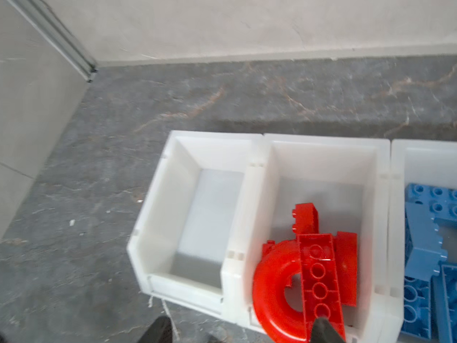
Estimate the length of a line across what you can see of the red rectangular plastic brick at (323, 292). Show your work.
Real size ≈ 3.2 cm
Edge pixels: (302, 295), (339, 291)
Size in the image = √((339 - 302)² + (295 - 291)²) = 37 px
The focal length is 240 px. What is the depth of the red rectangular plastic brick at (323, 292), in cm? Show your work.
Distance from the camera = focal length · real size / size in the image = 240 · 3.2 / 37 = 20.8 cm
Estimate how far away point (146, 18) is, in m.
0.450
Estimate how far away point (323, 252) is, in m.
0.224
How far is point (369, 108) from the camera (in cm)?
32.5
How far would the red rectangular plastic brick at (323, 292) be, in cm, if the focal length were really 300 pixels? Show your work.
Distance from the camera = focal length · real size / size in the image = 300 · 3.2 / 37 = 25.9 cm
